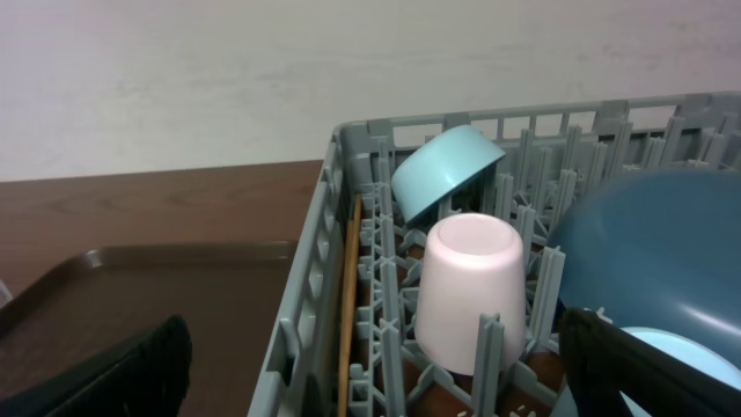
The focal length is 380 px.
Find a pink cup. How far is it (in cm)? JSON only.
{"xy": [469, 291], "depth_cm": 21.4}
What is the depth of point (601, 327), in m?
0.08
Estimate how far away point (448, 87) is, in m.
0.56
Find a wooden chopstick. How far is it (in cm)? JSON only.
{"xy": [350, 302], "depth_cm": 30.4}
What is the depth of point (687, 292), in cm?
19.2
